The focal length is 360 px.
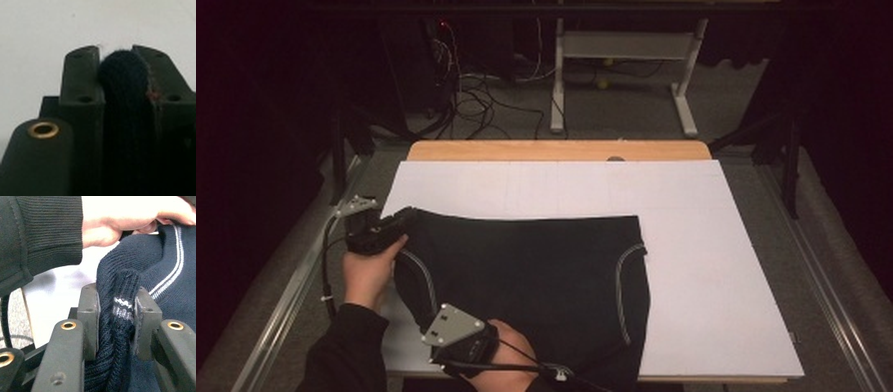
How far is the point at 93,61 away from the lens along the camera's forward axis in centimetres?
11.1

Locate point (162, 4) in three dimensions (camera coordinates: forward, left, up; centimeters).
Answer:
(31.2, -5.6, 8.2)

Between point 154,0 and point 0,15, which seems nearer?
point 0,15

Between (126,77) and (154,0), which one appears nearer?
(126,77)

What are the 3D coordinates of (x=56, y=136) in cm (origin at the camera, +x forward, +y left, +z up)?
(7.7, 0.9, -0.8)

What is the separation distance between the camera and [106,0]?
11.49 inches

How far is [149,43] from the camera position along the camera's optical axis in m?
0.267

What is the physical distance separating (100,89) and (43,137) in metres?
0.024

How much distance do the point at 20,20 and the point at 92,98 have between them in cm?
17.7

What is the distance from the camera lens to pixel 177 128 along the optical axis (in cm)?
8.6

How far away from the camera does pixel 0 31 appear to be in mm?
235

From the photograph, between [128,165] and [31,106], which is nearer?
[128,165]

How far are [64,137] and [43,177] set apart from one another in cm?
1.4

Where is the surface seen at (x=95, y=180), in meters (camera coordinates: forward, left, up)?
(0.085, 0.001, -0.020)

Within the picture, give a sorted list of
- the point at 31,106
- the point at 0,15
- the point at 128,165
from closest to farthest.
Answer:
the point at 128,165, the point at 31,106, the point at 0,15

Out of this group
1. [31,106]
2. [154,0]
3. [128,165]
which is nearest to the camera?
[128,165]

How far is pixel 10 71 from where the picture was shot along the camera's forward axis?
0.704ft

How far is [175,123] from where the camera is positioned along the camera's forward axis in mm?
86

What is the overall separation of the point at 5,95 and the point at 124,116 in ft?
0.413

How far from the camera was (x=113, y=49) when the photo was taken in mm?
252

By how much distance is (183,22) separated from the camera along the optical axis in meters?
0.300

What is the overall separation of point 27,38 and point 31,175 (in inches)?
7.24

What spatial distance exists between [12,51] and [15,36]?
0.014m
